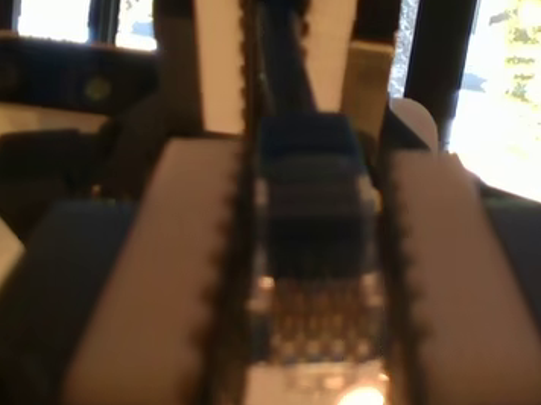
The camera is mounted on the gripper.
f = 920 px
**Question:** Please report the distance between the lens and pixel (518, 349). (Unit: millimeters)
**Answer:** 77 millimeters or so.

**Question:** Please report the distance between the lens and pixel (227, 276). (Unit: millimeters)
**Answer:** 88 millimeters or so.

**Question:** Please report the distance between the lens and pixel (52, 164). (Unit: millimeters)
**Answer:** 213 millimeters or so.

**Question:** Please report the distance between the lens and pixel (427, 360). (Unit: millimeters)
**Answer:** 75 millimeters or so.

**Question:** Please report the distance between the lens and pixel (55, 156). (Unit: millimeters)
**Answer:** 214 millimeters or so.

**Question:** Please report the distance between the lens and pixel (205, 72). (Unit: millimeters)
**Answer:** 173 millimeters or so.

